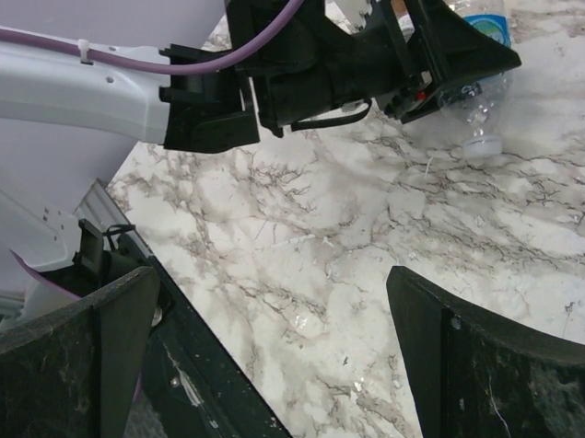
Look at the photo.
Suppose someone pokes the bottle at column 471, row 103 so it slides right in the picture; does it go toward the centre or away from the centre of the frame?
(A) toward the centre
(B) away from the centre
(B)
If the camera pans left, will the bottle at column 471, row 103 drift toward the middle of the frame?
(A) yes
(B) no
(B)
